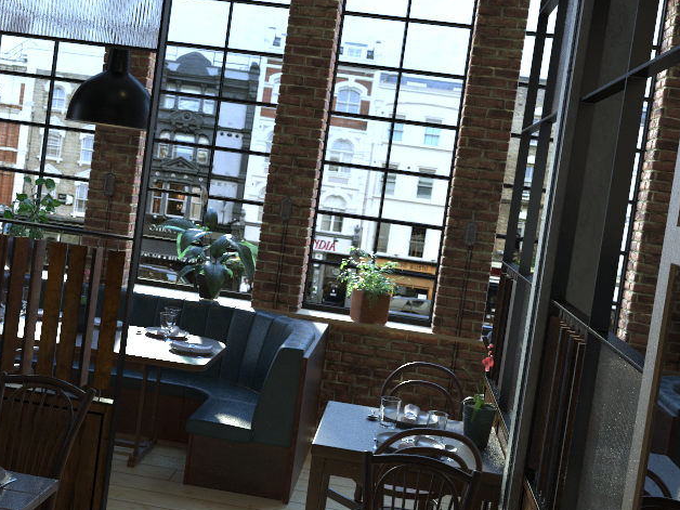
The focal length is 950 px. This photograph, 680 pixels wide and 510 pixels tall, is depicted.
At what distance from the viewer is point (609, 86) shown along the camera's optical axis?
270 centimetres

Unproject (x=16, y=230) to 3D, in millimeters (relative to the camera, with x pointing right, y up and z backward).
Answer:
(-2236, 172, -6499)

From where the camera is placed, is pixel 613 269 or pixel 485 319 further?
pixel 485 319

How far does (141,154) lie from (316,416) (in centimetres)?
213

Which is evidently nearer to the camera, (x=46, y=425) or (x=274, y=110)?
(x=46, y=425)

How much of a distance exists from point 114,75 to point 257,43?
1.55 m

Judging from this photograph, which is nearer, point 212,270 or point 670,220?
point 670,220

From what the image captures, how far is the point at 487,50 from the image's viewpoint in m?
6.14

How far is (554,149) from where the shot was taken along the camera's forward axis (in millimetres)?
3352

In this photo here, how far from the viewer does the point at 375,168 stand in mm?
6504

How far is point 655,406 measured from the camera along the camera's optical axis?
1.82m

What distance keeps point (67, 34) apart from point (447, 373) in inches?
91.2

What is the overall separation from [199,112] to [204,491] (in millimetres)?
2736

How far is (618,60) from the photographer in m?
3.16

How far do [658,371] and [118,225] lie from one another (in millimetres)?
5050

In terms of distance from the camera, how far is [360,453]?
3611mm

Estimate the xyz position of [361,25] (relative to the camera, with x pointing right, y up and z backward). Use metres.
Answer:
(0.14, 1.57, -6.48)

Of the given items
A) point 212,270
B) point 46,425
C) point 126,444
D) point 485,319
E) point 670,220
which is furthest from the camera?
point 485,319

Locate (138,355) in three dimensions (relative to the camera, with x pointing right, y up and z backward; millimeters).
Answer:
(-1076, -536, -5054)

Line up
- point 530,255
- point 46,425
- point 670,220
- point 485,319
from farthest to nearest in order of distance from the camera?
point 485,319
point 530,255
point 46,425
point 670,220

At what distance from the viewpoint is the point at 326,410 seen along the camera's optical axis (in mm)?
4160

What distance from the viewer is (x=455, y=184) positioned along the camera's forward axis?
622cm

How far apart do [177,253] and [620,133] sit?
460 centimetres
